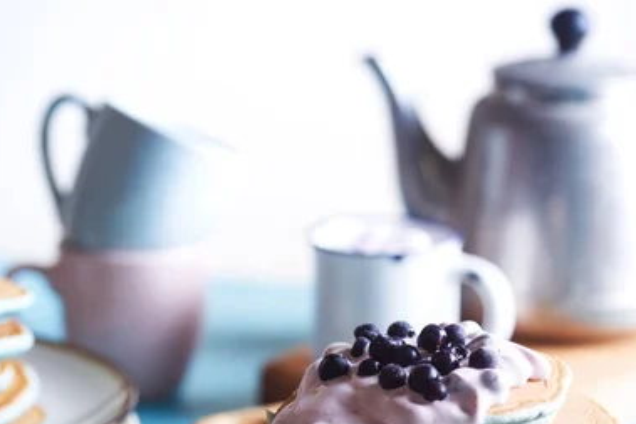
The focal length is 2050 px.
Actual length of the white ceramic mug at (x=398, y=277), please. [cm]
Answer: 9.4 cm
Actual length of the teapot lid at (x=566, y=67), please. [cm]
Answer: 7.3 cm
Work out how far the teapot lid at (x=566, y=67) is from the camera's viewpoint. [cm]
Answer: 107.1 cm
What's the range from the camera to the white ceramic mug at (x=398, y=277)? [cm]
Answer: 98.2 cm
